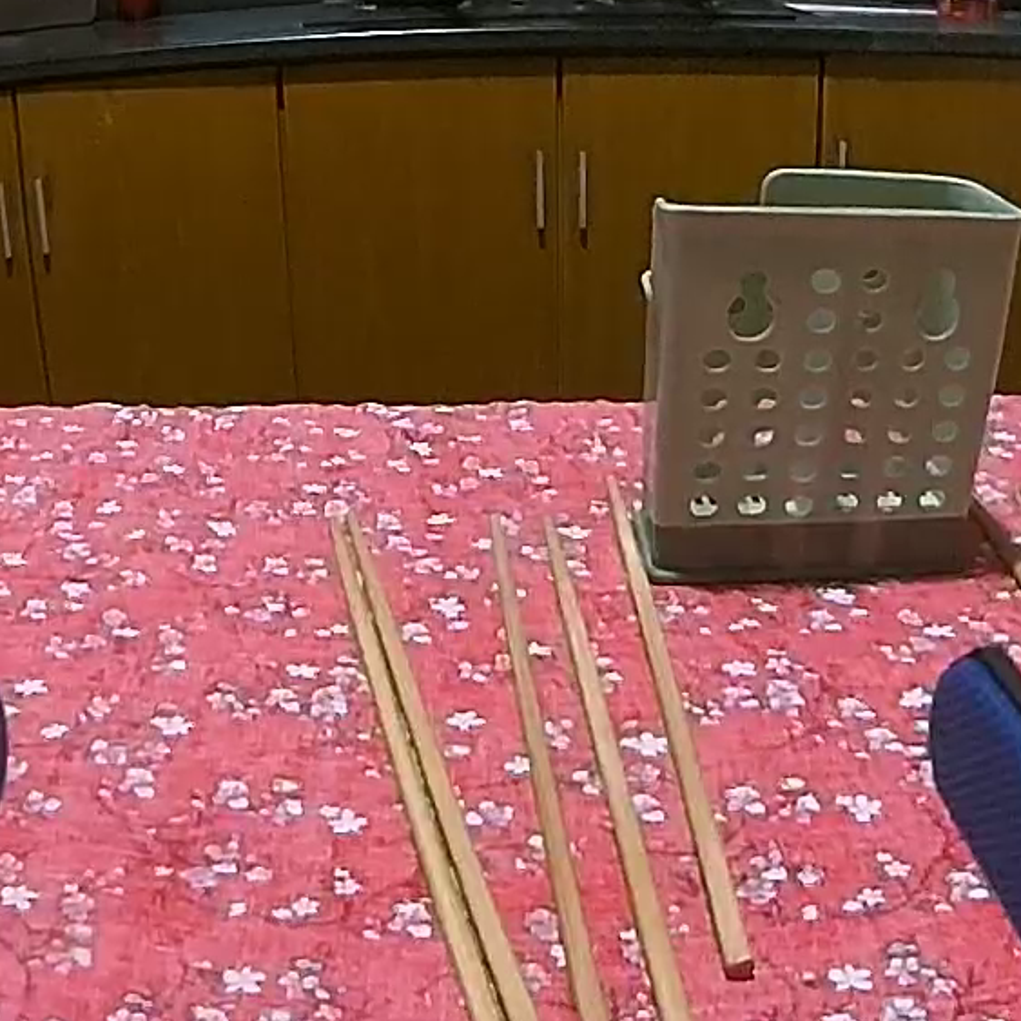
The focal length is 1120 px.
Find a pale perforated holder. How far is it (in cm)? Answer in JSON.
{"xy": [826, 392], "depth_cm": 38.4}
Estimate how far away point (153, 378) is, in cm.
160.7
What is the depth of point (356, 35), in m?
1.46
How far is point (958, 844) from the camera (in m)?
0.27
